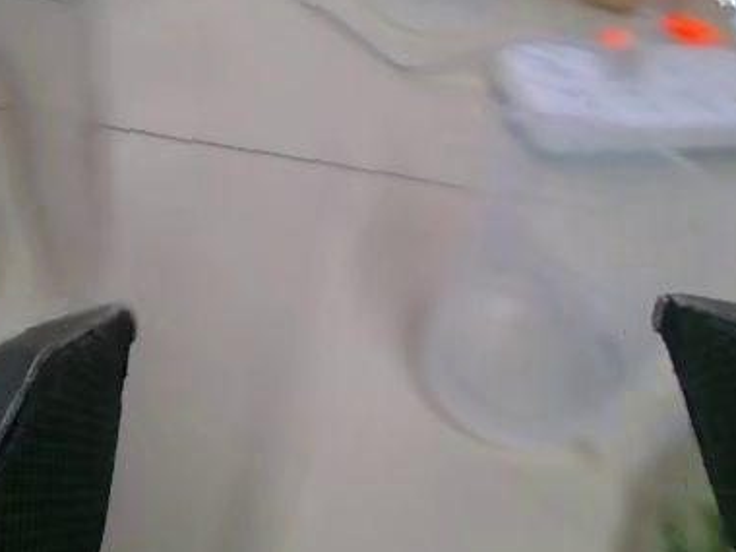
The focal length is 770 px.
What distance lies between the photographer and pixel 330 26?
0.56m

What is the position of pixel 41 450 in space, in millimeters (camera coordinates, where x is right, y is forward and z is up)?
(-30, 67, -16)

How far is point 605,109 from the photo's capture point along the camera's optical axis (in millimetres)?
495

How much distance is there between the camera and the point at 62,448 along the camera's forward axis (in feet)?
0.24

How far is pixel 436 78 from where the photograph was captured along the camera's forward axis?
53.8 cm

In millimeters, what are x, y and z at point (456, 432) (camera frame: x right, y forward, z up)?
(36, 323, -66)

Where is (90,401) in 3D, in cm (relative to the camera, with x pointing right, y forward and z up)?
(-3.1, 8.1, -1.4)

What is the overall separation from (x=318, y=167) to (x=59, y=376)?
1.225 ft

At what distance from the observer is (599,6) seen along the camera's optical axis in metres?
0.63

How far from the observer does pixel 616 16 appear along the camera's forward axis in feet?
2.03

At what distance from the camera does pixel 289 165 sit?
43.5cm

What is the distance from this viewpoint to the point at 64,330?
83 millimetres

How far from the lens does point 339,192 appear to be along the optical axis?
0.43 m

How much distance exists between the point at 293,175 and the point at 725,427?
1.174 feet
